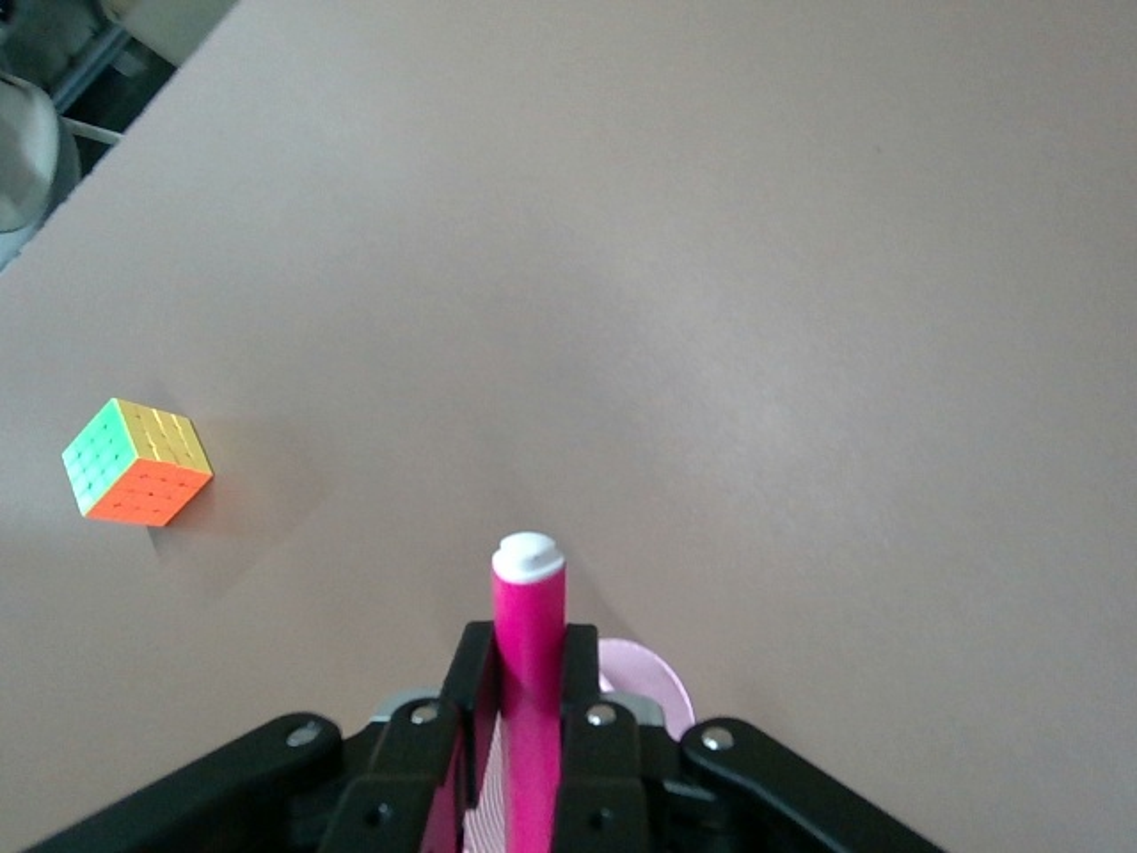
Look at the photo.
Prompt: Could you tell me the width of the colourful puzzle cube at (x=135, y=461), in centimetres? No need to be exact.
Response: 9 centimetres.

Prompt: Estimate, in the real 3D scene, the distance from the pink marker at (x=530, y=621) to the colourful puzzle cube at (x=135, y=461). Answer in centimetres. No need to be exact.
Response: 41 centimetres.

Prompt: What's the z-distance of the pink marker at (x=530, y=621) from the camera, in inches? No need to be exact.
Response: 5 inches.

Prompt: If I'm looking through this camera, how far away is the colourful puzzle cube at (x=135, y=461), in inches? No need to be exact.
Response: 18 inches.

